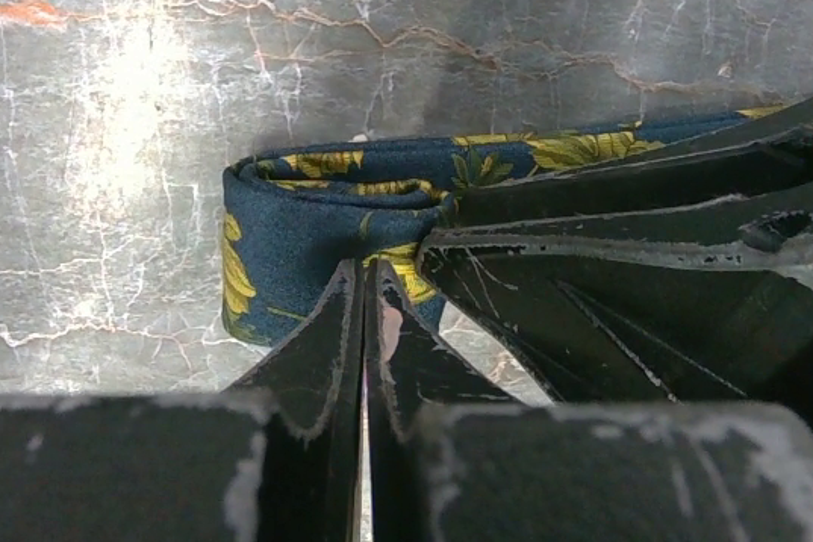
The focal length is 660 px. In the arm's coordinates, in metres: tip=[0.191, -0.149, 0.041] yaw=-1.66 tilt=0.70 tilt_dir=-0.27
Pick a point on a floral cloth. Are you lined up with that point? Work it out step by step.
Floral cloth: at (333, 202)
Spot straight below the gripper: (347, 239)
Gap right in the picture ≈ -0.006 m
Gap up in the picture ≈ 0.016 m
Picture right, in the arm's axes = (cos(yaw), sin(yaw)) = (cos(-1.66), sin(-1.66)) = (-0.089, -0.996)
Picture up, in the arm's axes = (-sin(yaw), cos(yaw)) = (0.996, -0.089)
Move = gap right × picture right + gap up × picture up = -0.006 × (-0.089, -0.996) + 0.016 × (0.996, -0.089) = (0.016, 0.005) m
New position = tip + move = (0.191, -0.149) + (0.016, 0.005) = (0.207, -0.144) m
Length of the move = √(0.016² + 0.005²) = 0.017 m
Lined up (within 0.02 m)? 0.017 < 0.02, so yes
